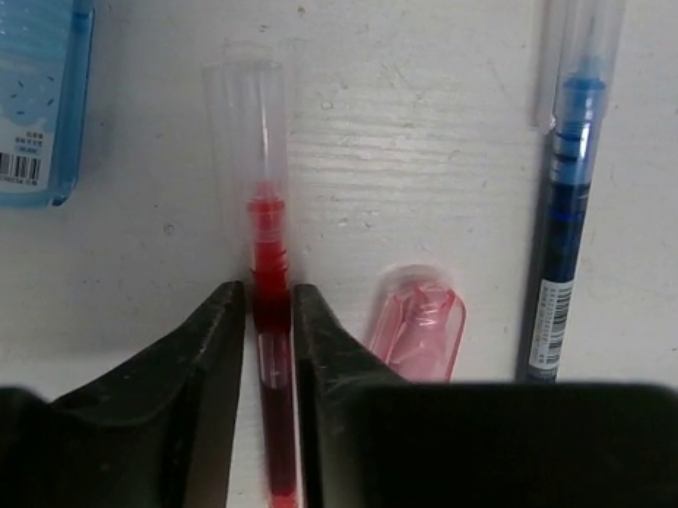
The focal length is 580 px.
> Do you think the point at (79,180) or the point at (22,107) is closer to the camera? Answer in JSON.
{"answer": "point at (22,107)"}
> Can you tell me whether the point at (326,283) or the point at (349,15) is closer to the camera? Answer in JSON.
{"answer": "point at (349,15)"}
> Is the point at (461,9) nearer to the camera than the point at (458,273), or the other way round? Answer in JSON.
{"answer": "point at (461,9)"}
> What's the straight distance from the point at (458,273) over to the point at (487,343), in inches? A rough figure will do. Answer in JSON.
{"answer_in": 1}
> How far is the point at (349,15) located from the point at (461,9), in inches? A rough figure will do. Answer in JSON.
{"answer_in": 1}
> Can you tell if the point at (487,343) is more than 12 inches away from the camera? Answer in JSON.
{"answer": false}
